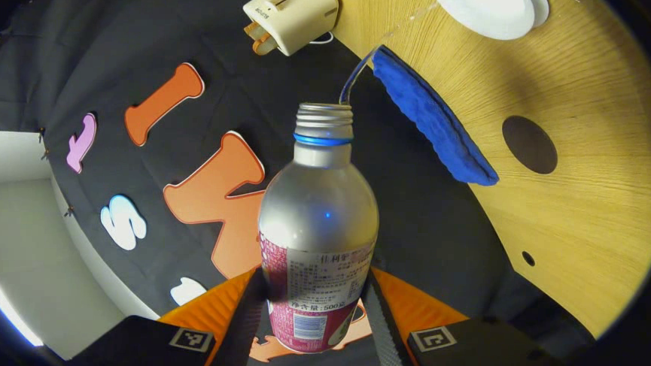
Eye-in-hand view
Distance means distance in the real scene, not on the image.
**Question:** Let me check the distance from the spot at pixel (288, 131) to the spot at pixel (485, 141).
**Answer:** About 36.7 centimeters, straight-line.

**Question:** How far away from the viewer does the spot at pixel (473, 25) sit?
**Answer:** Roughly 10.1 centimeters.

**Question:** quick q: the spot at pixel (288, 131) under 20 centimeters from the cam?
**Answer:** no

